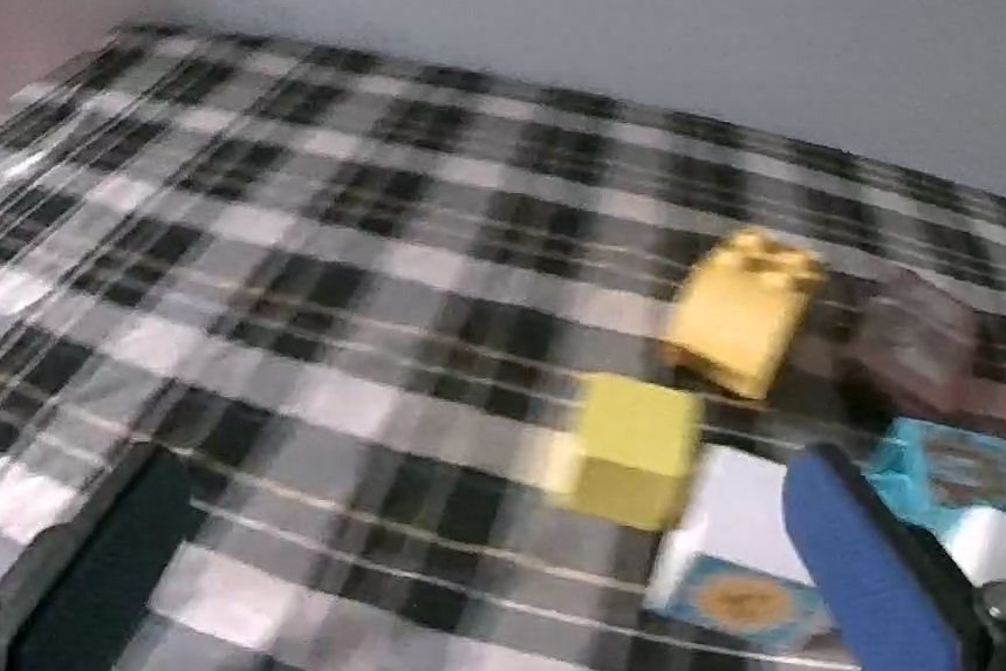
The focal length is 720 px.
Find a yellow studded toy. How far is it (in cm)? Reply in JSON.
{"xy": [745, 312], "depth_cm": 19.3}
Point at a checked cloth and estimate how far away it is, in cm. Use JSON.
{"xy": [152, 265], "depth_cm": 24.3}
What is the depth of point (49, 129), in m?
0.32
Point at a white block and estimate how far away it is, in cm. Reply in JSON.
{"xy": [739, 534], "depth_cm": 13.9}
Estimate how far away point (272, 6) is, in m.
0.42
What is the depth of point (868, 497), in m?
0.09
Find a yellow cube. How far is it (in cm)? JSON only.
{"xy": [628, 451], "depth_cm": 16.6}
